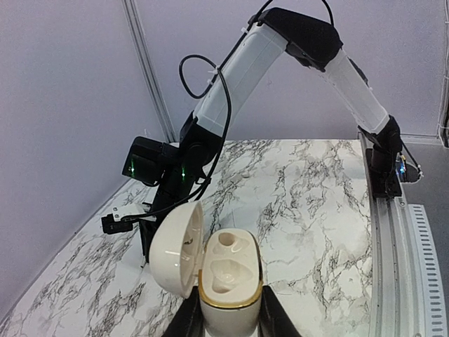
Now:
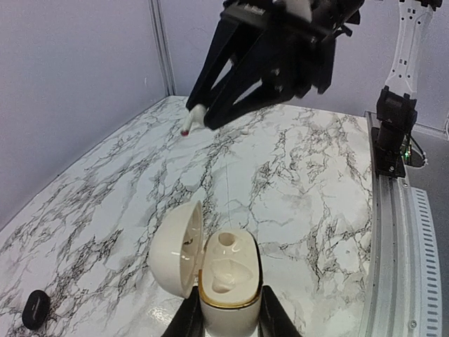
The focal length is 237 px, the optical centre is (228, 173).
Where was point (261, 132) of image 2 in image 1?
[261, 173]
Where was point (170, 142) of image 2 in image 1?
hidden
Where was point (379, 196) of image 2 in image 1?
[377, 219]
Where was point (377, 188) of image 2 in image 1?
[375, 212]
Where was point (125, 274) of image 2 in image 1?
[154, 323]
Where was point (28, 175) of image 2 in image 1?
[47, 235]
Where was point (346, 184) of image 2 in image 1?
[345, 214]
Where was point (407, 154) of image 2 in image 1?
[402, 170]
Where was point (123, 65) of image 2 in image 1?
[122, 120]
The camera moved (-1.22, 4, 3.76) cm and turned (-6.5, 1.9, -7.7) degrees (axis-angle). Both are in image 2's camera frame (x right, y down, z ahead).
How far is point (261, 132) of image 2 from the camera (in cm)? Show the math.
Same point in image 1: (261, 173)
Lens distortion: small
With the camera's turn undone = (261, 173) rotated by (6.5, -1.9, 7.7) degrees = (255, 150)
Shift in y = 150 − 132 = 18 px
Pixels from centre = 150 − 173 = -23 px
Depth = (focal length × move down − pixels from centre × move ahead) / shift = (237 × 4 − (-23) × 3.76) / 18 = (948 − (-86.48)) / 18 = 1034.48 / 18 = 57.5 cm
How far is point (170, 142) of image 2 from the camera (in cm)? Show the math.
Same point in image 1: hidden, so can't triangulate
Depth ≈ 57.4 cm
